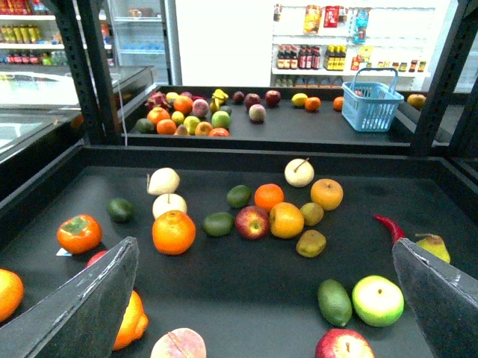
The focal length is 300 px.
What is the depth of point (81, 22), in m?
0.831
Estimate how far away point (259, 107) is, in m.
1.465
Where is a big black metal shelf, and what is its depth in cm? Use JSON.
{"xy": [225, 283], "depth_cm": 59.7}
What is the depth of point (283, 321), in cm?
52.8
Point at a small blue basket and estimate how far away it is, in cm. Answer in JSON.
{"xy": [371, 104], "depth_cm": 132.1}
